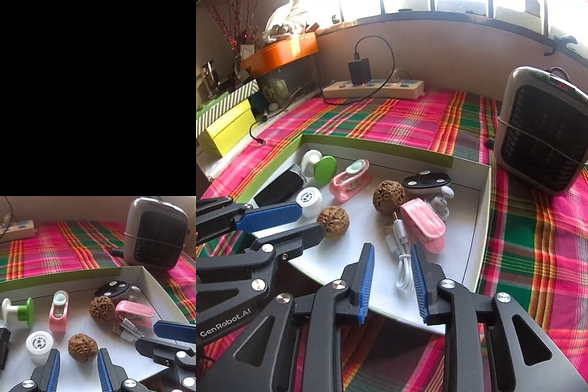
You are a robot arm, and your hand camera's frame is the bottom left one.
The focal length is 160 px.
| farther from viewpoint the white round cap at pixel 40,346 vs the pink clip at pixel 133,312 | the pink clip |
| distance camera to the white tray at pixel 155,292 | 214 millimetres |
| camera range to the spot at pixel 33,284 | 184 millimetres |
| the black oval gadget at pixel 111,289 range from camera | 207 millimetres |
